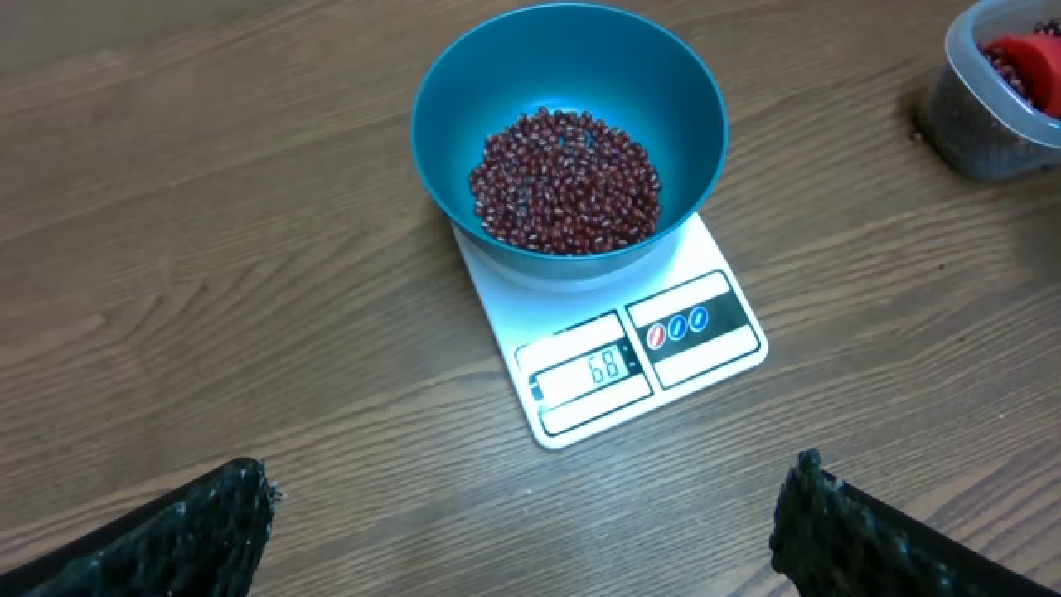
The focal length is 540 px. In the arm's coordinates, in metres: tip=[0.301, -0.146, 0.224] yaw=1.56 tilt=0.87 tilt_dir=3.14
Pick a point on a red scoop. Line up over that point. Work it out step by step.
Red scoop: pixel (1033, 50)
Spot straight below the gripper: (534, 521)
Error right in the picture ≈ 0.310 m
Error up in the picture ≈ 0.269 m
Picture right, in the arm's axes = (cos(yaw), sin(yaw)) = (cos(1.56), sin(1.56)) = (0.011, 1.000)
Picture up, in the arm's axes = (-sin(yaw), cos(yaw)) = (-1.000, 0.011)
Move = error right × picture right + error up × picture up = 0.310 × (0.011, 1.000) + 0.269 × (-1.000, 0.011) = (-0.266, 0.313) m
Goal = tip + move = (0.301, -0.146) + (-0.266, 0.313) = (0.035, 0.167) m
Length of the move = √((-0.266)² + 0.313²) = 0.411 m
Lined up before moving (within 0.02 m)? 0.411 ≥ 0.02, so no
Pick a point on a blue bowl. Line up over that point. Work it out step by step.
Blue bowl: pixel (561, 57)
Spot straight below the gripper: (534, 521)
Error right in the picture ≈ 0.016 m
Error up in the picture ≈ 0.268 m
Picture right, in the arm's axes = (cos(yaw), sin(yaw)) = (cos(1.56), sin(1.56)) = (0.011, 1.000)
Picture up, in the arm's axes = (-sin(yaw), cos(yaw)) = (-1.000, 0.011)
Move = error right × picture right + error up × picture up = 0.016 × (0.011, 1.000) + 0.268 × (-1.000, 0.011) = (-0.268, 0.019) m
Goal = tip + move = (0.301, -0.146) + (-0.268, 0.019) = (0.033, -0.127) m
Length of the move = √((-0.268)² + 0.019²) = 0.269 m
Lined up before moving (within 0.02 m)? 0.269 ≥ 0.02, so no
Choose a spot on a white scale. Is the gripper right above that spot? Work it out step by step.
White scale: pixel (617, 340)
Spot straight below the gripper: (534, 521)
Error right in the picture ≈ 0.049 m
Error up in the picture ≈ 0.100 m
Picture right, in the arm's axes = (cos(yaw), sin(yaw)) = (cos(1.56), sin(1.56)) = (0.011, 1.000)
Picture up, in the arm's axes = (-sin(yaw), cos(yaw)) = (-1.000, 0.011)
Move = error right × picture right + error up × picture up = 0.049 × (0.011, 1.000) + 0.100 × (-1.000, 0.011) = (-0.099, 0.050) m
Goal = tip + move = (0.301, -0.146) + (-0.099, 0.050) = (0.202, -0.096) m
Length of the move = √((-0.099)² + 0.050²) = 0.111 m
Lined up (within 0.02 m)? 0.111 ≥ 0.02, so no
